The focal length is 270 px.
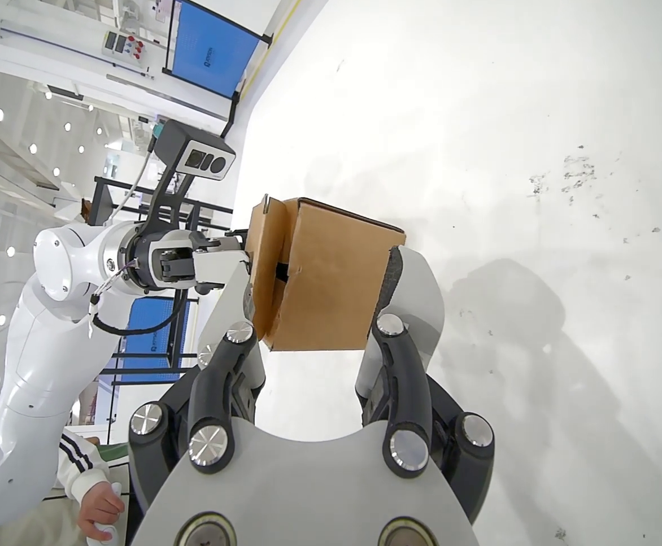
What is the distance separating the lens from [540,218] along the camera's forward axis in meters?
0.116

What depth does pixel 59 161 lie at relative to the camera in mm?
3696

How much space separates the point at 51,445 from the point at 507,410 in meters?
0.479

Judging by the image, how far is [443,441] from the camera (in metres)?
0.070

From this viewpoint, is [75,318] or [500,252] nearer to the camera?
[500,252]

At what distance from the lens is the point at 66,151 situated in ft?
12.185

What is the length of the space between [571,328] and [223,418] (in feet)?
0.407

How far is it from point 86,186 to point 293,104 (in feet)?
17.778

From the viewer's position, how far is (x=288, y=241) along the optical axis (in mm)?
145

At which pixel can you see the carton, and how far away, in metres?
(334,276), 0.146 metres

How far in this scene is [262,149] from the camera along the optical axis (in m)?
0.481

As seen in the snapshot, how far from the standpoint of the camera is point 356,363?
0.204 meters

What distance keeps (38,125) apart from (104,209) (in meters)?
4.353

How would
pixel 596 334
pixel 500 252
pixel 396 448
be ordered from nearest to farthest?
pixel 396 448 → pixel 596 334 → pixel 500 252

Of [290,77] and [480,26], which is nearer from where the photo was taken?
[480,26]

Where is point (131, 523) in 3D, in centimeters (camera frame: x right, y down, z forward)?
(-41.7, 52.7, 52.3)

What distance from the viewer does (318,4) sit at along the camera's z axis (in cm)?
198.1

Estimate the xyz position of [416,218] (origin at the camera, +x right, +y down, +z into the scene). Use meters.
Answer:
(0.052, -0.033, 0.175)
